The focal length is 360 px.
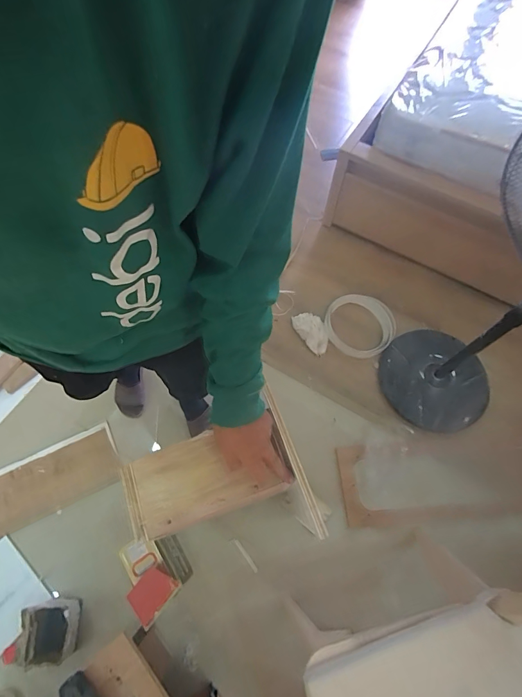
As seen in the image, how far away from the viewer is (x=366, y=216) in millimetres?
1491

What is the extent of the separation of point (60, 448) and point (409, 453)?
1.162 metres

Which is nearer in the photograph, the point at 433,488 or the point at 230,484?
the point at 230,484

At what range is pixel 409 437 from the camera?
3.972 feet

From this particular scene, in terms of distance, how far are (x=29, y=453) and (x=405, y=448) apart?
1.253 m

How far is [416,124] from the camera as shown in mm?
1103

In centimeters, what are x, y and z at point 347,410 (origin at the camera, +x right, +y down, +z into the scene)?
(30.0, 21.7, 126.3)

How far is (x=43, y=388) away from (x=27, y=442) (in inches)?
7.49

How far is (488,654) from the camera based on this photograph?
25.47 inches

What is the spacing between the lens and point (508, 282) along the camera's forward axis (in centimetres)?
129.9

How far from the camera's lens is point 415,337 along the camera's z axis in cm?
133.7

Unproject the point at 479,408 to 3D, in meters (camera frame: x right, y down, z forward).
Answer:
(0.736, 0.202, 1.229)

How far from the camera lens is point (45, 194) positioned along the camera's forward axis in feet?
0.724

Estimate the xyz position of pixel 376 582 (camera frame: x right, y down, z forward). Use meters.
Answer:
(0.319, 0.650, 1.001)

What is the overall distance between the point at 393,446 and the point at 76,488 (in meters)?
1.048

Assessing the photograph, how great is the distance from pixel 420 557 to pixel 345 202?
1271 mm

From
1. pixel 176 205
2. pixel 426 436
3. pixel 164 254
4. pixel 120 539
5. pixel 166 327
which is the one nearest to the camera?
pixel 176 205

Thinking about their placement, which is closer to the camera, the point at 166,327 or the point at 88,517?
the point at 166,327

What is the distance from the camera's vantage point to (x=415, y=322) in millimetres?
1360

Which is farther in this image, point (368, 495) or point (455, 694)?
point (368, 495)

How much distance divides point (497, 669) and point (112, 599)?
3.065ft

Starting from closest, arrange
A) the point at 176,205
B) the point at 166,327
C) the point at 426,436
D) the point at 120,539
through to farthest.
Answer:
the point at 176,205, the point at 166,327, the point at 120,539, the point at 426,436

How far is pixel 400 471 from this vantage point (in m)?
1.147
